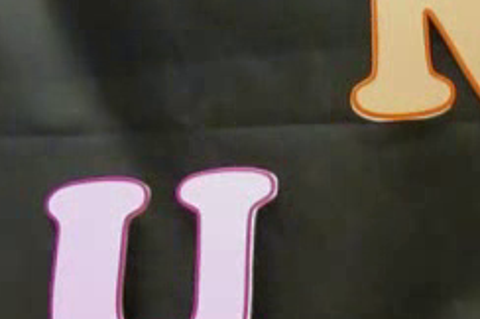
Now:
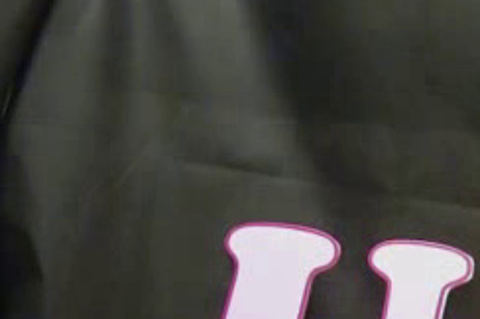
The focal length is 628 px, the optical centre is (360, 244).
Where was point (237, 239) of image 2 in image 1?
[54, 201]
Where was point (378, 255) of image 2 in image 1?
[185, 189]
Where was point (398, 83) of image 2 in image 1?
[178, 25]
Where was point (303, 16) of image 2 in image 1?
out of view
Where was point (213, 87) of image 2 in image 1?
[13, 62]
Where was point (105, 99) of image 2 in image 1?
out of view
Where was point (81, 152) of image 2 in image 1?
out of view
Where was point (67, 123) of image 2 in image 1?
out of view
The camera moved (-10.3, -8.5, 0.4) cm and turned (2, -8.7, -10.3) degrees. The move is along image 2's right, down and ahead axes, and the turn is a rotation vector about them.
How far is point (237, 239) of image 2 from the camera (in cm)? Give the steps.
In image 1: (54, 201)
Lens distortion: too large to triangulate
Depth ~ 74.9 cm
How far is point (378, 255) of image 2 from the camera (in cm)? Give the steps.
In image 1: (185, 189)
Lens distortion: too large to triangulate
Depth ~ 71.6 cm
